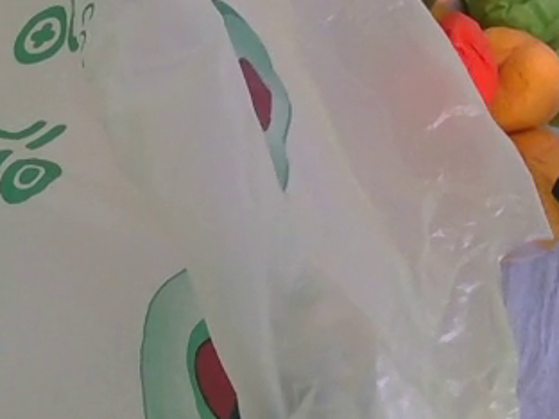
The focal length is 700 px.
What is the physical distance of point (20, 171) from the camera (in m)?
0.219

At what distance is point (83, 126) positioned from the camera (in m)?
0.222

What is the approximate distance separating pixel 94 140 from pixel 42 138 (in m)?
0.016

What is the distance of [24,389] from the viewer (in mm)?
218

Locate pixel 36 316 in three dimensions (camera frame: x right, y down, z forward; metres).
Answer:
(-0.076, 0.033, 0.221)

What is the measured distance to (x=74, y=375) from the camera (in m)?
0.224

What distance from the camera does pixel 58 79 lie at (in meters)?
0.221

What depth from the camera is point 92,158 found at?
0.734 ft

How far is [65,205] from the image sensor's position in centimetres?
22.3

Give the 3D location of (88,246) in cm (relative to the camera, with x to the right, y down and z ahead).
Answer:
(-6.1, 1.2, 22.5)

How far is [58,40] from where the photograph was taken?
220 mm

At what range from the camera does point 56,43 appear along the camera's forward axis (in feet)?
0.721

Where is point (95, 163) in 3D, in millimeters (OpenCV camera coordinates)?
(-59, -15, 224)
